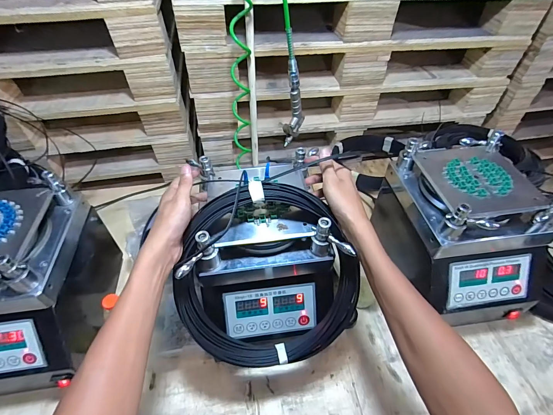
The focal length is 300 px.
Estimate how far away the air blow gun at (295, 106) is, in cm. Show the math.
Endpoints: (294, 57), (286, 146)
Actual size: about 19.7 cm
Apparent size = sqrt((294 - 286)^2 + (146 - 57)^2) = 89 px
Depth = focal length * actual size / apparent size = 300 * 19.7 / 89 = 66.4 cm
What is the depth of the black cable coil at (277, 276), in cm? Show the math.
Endpoints: (172, 279), (360, 280)
Actual size: about 28.5 cm
Apparent size = sqrt((360 - 172)^2 + (280 - 279)^2) = 188 px
Depth = focal length * actual size / apparent size = 300 * 28.5 / 188 = 45.5 cm
